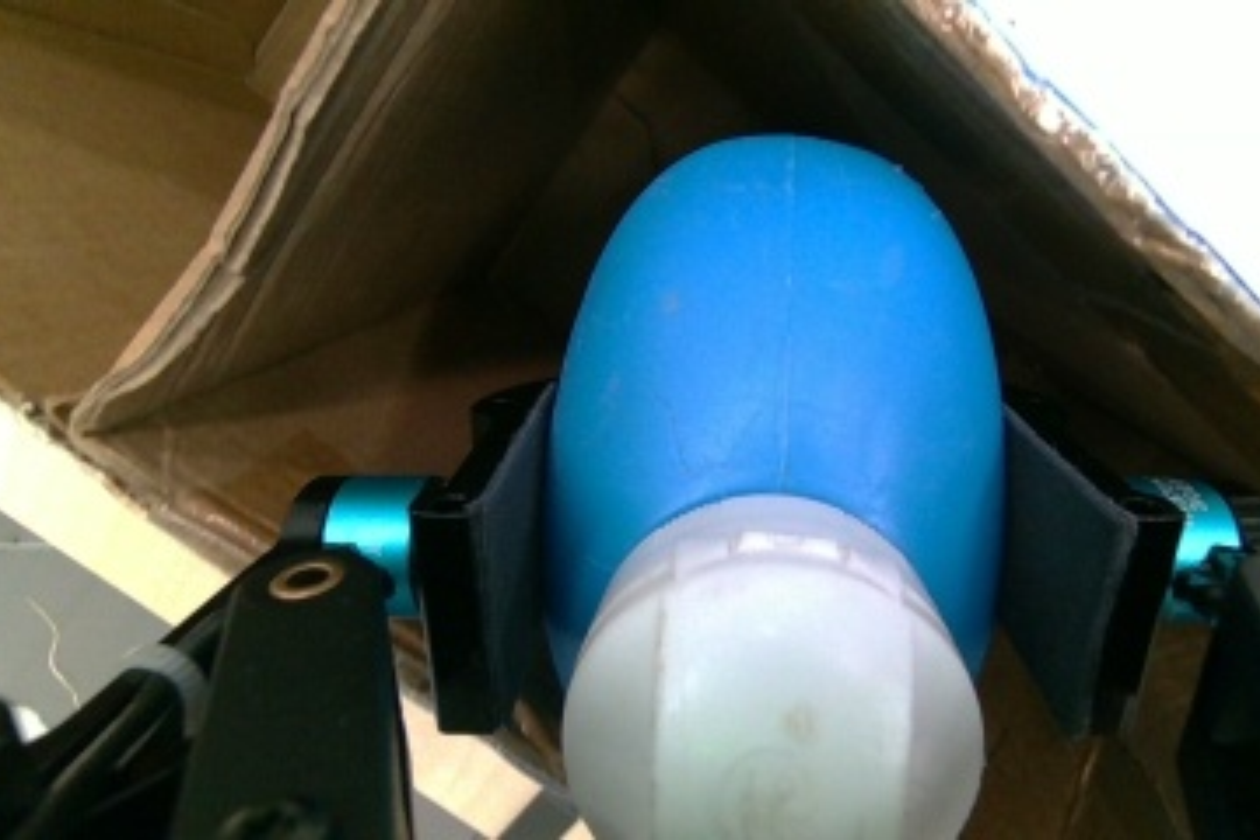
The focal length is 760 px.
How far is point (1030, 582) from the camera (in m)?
0.087
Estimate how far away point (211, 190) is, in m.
0.160
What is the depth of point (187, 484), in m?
0.090
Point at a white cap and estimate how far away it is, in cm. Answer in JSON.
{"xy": [771, 715], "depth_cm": 5.9}
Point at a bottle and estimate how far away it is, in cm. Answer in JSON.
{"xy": [771, 488], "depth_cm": 7.9}
